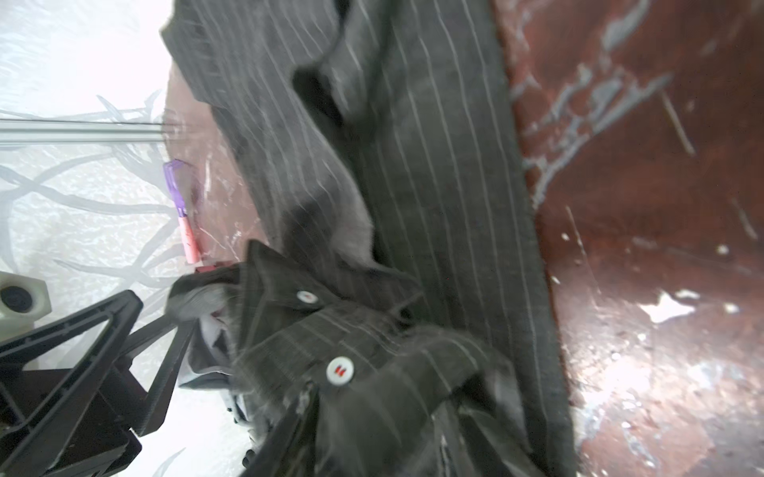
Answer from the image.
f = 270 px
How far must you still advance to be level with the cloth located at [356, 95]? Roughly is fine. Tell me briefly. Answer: Close to 89 millimetres.
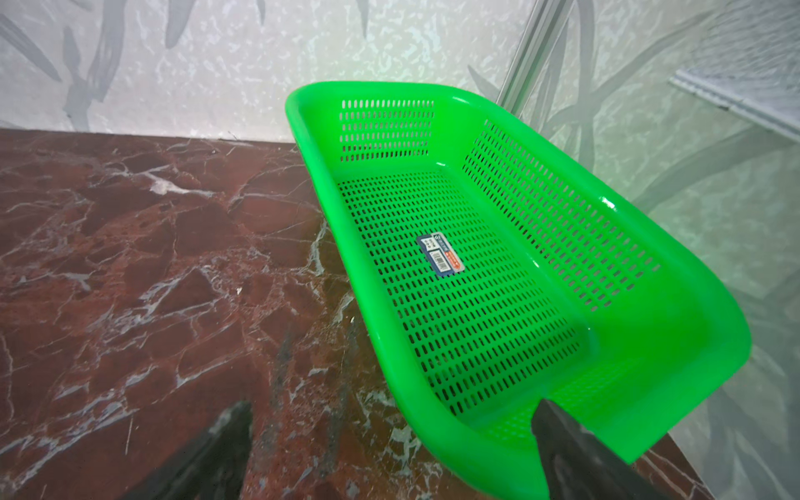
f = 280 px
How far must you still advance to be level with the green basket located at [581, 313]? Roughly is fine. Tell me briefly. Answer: Close to 161 millimetres.
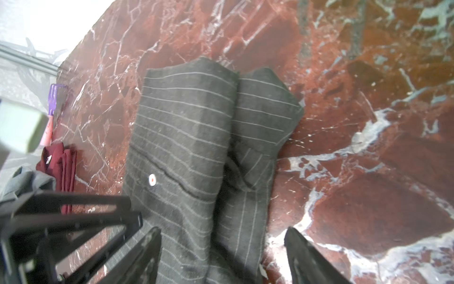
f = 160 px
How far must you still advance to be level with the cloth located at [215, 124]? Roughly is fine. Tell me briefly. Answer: Close to 63 millimetres.
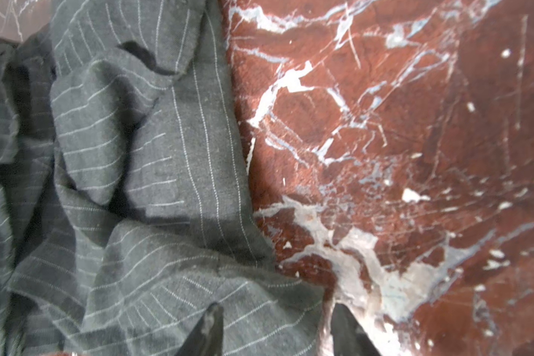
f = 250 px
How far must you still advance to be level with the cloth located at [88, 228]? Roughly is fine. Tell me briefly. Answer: Close to 70 millimetres.
